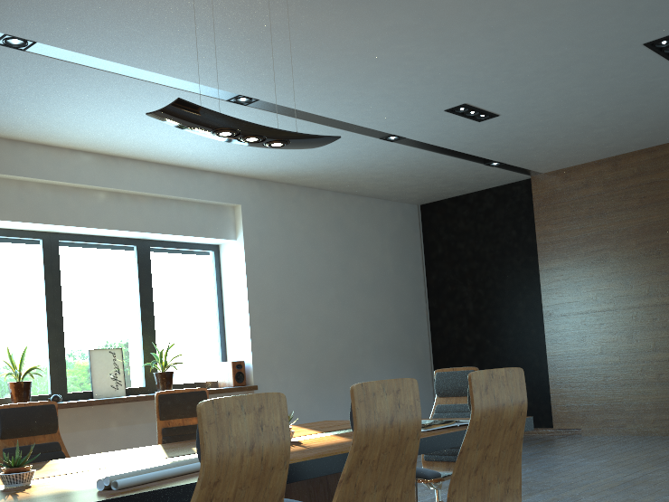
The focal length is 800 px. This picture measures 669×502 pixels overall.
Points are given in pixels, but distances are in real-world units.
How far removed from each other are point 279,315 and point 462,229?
352cm

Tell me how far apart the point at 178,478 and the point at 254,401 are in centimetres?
81

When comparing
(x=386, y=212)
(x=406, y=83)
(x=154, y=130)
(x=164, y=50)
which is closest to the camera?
(x=164, y=50)

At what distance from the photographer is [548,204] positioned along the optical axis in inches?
445

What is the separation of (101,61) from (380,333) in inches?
256

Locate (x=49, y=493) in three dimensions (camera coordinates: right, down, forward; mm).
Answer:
(-1078, 915, 3002)

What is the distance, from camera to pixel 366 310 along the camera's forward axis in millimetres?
11747

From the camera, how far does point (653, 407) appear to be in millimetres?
10053

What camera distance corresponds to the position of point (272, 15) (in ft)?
19.3

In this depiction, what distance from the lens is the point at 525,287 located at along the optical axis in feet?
38.0

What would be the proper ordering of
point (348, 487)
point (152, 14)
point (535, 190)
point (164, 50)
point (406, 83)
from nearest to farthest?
point (348, 487)
point (152, 14)
point (164, 50)
point (406, 83)
point (535, 190)

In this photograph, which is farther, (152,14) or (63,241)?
(63,241)

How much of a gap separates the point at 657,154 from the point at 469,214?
3006 millimetres

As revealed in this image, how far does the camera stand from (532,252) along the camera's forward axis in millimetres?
11548

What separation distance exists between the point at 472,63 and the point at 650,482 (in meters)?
3.92

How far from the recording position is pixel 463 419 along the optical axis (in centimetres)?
502

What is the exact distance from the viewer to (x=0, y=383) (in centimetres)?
828

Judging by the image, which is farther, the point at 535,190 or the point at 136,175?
the point at 535,190

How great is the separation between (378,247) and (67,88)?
607 centimetres

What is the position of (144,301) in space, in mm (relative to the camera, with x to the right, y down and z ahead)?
(-2268, 610, 9640)

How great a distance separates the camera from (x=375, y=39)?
6.41m

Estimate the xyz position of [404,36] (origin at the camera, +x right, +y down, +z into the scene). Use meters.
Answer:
(0.55, -1.66, 6.39)

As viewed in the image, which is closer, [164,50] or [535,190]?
[164,50]
